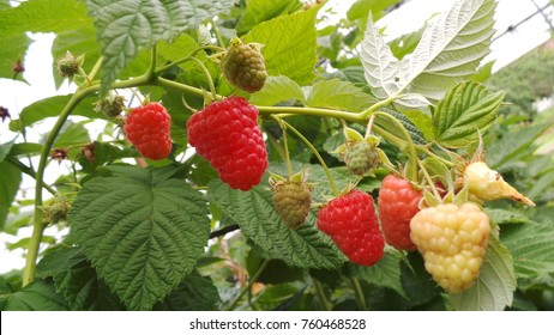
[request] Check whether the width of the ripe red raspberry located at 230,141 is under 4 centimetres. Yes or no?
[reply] yes
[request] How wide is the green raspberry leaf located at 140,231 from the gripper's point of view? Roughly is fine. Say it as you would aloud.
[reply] four centimetres
